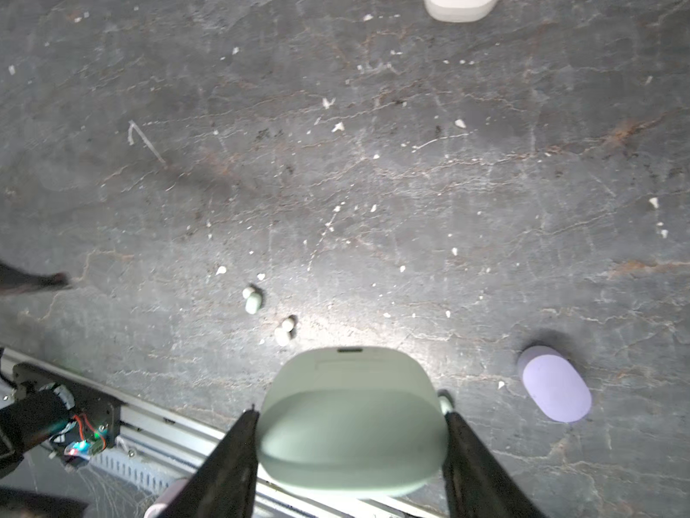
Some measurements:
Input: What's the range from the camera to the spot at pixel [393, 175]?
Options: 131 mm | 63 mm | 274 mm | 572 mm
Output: 274 mm
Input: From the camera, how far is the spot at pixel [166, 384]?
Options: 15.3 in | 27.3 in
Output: 15.3 in
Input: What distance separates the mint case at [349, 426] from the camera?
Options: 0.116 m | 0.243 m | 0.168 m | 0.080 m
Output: 0.080 m
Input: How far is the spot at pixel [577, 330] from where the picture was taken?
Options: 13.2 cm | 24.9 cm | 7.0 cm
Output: 24.9 cm
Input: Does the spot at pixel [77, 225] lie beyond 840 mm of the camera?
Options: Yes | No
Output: No
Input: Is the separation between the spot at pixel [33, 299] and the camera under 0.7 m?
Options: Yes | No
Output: Yes
